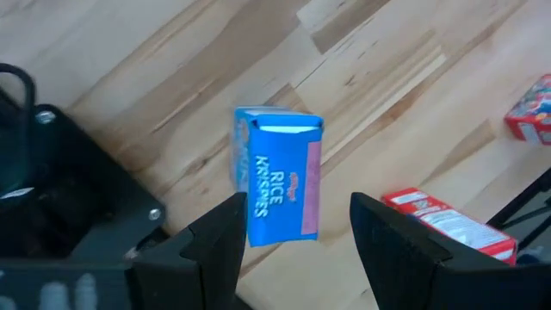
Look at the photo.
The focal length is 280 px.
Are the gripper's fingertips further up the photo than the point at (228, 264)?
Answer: yes
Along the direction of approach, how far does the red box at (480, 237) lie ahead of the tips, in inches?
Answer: approximately 3.6 inches
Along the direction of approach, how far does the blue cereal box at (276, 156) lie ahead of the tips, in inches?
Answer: approximately 1.4 inches
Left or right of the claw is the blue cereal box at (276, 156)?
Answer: left
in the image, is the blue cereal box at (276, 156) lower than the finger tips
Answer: no
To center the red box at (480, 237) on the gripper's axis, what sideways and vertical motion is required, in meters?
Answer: right by 0.154 meters; down by 0.081 meters
